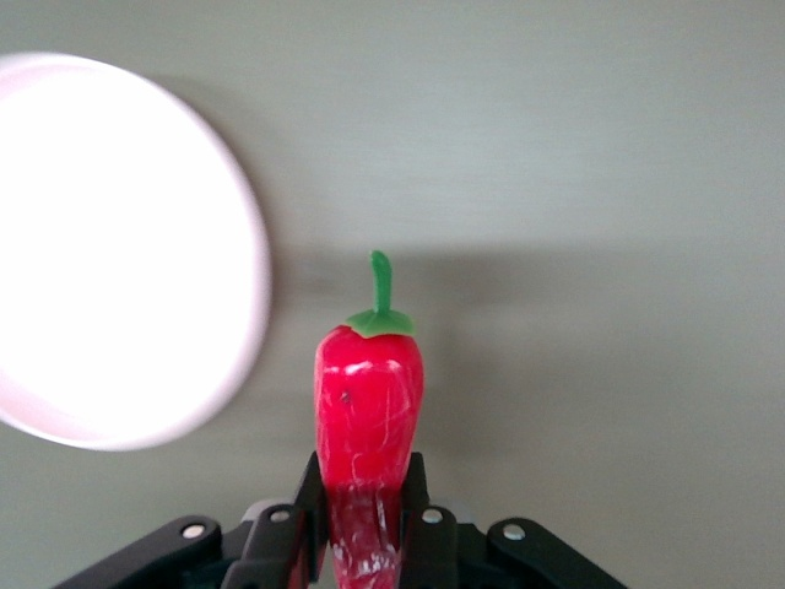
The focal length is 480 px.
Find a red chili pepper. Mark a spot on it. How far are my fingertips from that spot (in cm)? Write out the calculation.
Where the fingertips would meet: pixel (366, 479), depth ≈ 16.4 cm
Red chili pepper: pixel (369, 362), depth ≈ 11.8 cm
Ahead = object depth − fingertip depth = 11.8 − 16.4 = -4.6 cm
Right of the fingertips ≈ 0.4 cm
Down from the fingertips ≈ -4.7 cm
Straight-line distance = √(ahead² + right² + down²) = √((-4.6)² + 0.4² + (-4.7)²) = 6.6 cm
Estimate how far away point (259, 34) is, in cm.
23.4
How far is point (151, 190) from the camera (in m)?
0.25
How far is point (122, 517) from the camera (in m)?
0.29
